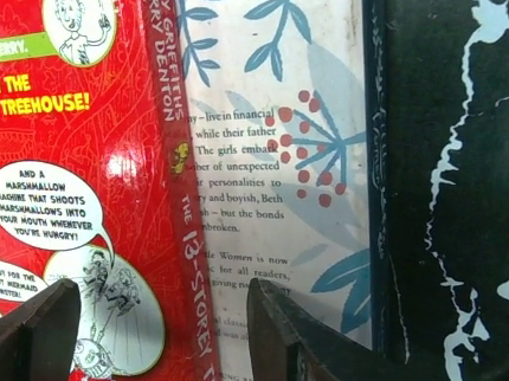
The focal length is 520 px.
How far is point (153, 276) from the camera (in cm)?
14.7
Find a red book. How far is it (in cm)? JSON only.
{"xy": [10, 75], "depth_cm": 14.5}
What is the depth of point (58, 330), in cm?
12.5
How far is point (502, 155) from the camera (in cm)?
12.6
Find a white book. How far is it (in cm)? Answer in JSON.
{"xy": [278, 0], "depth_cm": 11.8}
